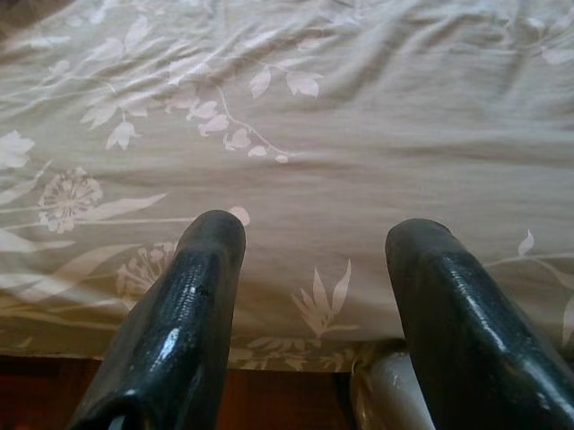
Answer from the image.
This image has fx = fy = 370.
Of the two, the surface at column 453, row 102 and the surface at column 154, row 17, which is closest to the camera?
The surface at column 453, row 102
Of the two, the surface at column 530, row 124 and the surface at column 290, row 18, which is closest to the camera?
The surface at column 530, row 124
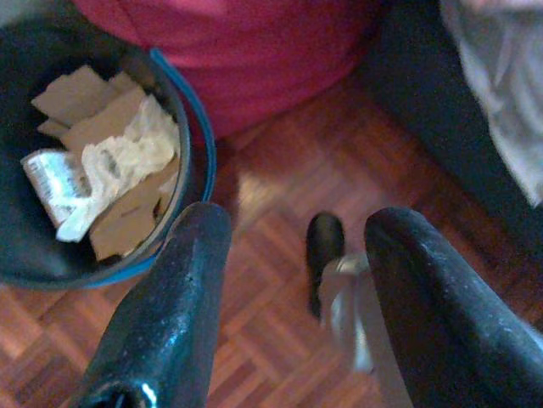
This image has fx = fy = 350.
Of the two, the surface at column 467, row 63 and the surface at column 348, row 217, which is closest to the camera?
The surface at column 467, row 63
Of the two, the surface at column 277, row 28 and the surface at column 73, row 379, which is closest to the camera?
The surface at column 277, row 28
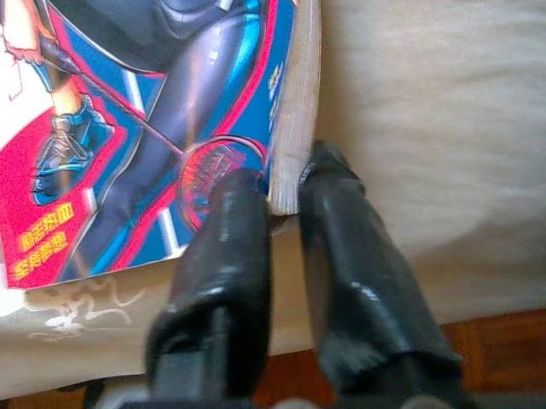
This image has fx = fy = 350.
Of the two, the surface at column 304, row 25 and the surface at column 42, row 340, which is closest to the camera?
The surface at column 304, row 25
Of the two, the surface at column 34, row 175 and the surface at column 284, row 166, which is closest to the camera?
The surface at column 284, row 166
